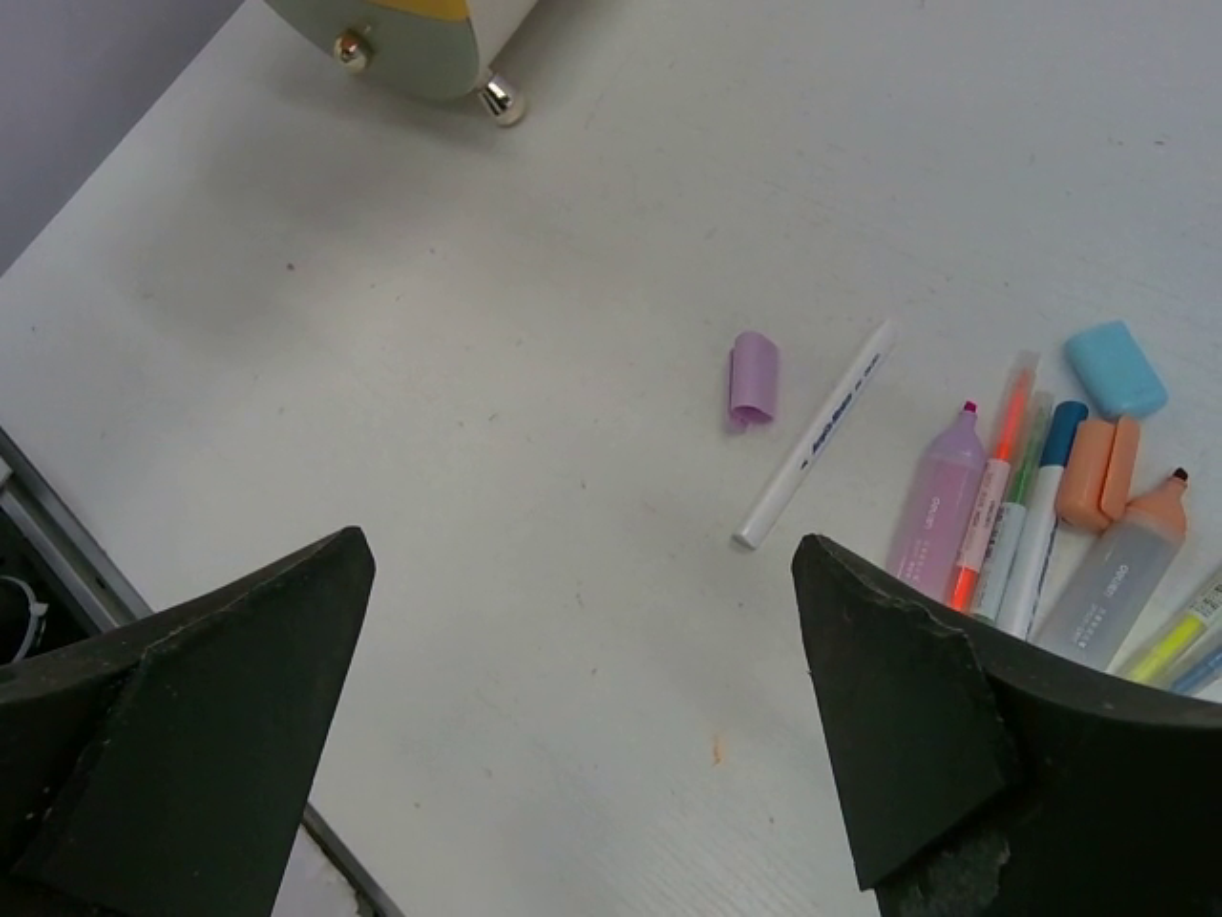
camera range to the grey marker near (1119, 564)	28 cm.
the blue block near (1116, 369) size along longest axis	4 cm.
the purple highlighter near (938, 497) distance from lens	31 cm.
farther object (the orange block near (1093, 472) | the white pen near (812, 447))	The white pen.
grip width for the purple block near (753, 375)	2 cm.
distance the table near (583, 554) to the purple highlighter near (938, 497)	16 cm.
